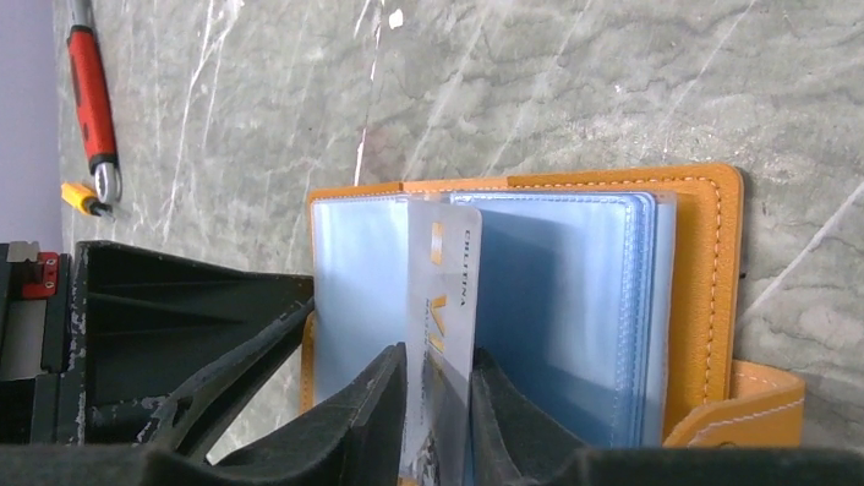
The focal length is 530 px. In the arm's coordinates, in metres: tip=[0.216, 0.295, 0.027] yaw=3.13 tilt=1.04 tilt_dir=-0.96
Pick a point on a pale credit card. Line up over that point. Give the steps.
Pale credit card: at (444, 225)
Where the gripper would land: (481, 348)
Gap right in the picture ≈ 0.020 m (measured in the arm's xy plane; from this camera angle, the point appears left of the landing spot)
Gap up in the picture ≈ 0.036 m
Picture right, in the arm's axes = (cos(yaw), sin(yaw)) = (cos(3.13), sin(3.13)) = (-1.000, 0.012)
Picture up, in the arm's axes = (-sin(yaw), cos(yaw)) = (-0.012, -1.000)
Move = gap right · picture right + gap up · picture up = 0.020 · (-1.000, 0.012) + 0.036 · (-0.012, -1.000) = (-0.020, -0.036) m
Goal = tip + move = (0.216, 0.295) + (-0.020, -0.036) = (0.196, 0.259) m
Distance to move = √((-0.020)² + (-0.036)²) = 0.041 m
Lined up before the move (within 0.02 m)? 0.041 ≥ 0.02, so no
